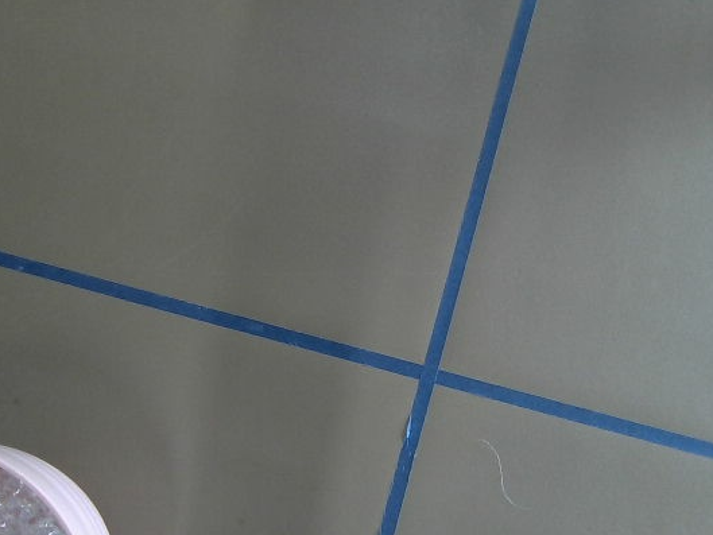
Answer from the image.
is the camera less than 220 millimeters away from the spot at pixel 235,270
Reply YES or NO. NO
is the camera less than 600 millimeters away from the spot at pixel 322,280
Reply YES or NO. YES
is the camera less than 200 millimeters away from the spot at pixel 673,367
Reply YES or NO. NO
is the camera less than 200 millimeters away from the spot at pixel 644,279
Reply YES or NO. NO
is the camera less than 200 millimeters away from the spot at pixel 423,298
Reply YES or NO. NO
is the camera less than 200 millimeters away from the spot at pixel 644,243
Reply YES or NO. NO
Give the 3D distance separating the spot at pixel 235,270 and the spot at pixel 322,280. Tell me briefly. approx 60 millimeters
